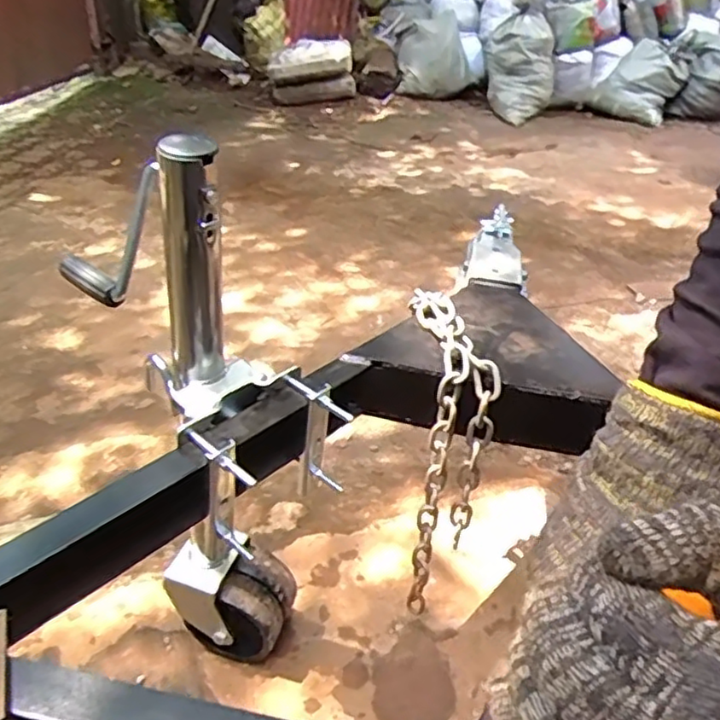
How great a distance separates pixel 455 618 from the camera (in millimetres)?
1075

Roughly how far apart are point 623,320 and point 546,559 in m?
2.003

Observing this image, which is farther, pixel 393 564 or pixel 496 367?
pixel 393 564

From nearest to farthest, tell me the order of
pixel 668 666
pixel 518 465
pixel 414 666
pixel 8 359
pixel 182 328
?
pixel 668 666 → pixel 182 328 → pixel 414 666 → pixel 518 465 → pixel 8 359

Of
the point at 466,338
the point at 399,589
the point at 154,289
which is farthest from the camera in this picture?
the point at 154,289

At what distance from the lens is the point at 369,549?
117.5 centimetres

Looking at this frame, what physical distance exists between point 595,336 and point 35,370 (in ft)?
5.338

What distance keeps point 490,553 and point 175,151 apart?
0.907 meters

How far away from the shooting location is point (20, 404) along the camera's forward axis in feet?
5.246

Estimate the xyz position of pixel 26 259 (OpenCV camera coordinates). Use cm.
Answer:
(-116.8, -35.1, 227.8)

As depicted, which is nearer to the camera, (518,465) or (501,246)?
(501,246)

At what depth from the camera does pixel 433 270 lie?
241.7 centimetres

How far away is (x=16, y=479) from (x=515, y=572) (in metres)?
1.019

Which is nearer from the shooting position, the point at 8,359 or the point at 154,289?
the point at 8,359

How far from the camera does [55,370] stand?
1.719 meters

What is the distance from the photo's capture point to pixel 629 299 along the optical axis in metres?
2.262

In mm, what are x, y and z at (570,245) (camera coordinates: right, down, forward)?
(885, -483, 2741)

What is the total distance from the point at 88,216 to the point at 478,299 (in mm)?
2235

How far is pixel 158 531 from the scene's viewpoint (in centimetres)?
64.3

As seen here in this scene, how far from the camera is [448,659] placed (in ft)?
3.338

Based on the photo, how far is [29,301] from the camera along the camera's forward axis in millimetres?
2024

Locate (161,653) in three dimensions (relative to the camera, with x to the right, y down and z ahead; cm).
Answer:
(-30.6, 45.1, 100.3)

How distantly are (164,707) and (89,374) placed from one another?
1.433 m
